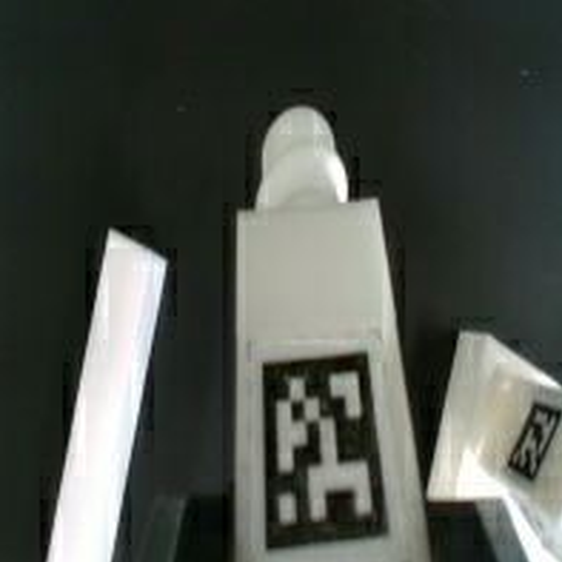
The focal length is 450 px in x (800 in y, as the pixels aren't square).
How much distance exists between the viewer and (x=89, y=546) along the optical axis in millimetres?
206

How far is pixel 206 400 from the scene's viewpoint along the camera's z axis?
239 mm

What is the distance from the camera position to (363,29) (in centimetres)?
24.8

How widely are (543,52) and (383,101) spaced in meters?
0.09

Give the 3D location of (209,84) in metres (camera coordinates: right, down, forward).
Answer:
(-0.038, -0.060, 0.245)

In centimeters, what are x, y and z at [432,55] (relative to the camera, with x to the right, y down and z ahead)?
(8.4, -7.0, 24.9)

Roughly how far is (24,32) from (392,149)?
19.9 cm

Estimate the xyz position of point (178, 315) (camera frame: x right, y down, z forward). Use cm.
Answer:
(-5.4, 1.0, 24.0)

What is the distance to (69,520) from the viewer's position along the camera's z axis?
0.677 feet

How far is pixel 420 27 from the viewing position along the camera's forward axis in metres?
0.25

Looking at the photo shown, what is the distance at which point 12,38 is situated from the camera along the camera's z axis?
0.796 feet

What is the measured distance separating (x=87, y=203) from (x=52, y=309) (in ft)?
0.12

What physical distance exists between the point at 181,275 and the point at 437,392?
0.468ft

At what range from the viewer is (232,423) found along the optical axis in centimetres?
23.9

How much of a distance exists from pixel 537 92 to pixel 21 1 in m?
0.28

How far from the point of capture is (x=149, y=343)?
23.5cm

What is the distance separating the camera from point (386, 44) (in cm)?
24.8

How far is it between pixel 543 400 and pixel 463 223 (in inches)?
3.08
